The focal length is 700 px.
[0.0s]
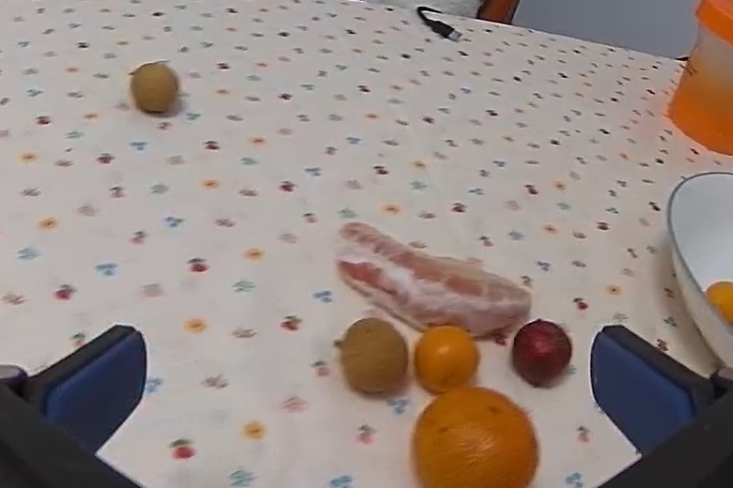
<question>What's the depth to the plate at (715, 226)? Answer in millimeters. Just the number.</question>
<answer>378</answer>
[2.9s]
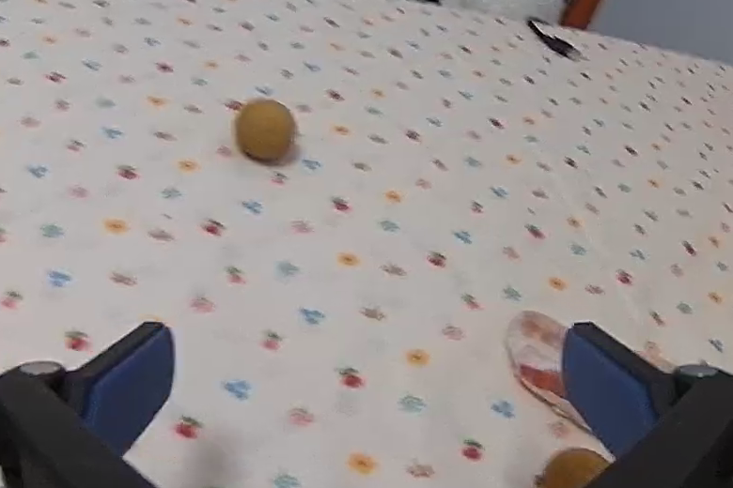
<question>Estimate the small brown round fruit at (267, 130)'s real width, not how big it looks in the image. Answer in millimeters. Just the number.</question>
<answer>27</answer>
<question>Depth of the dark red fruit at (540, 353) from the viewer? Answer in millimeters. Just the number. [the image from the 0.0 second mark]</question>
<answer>265</answer>
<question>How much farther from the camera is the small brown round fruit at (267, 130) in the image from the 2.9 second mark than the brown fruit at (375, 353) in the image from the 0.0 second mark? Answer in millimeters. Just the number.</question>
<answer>49</answer>
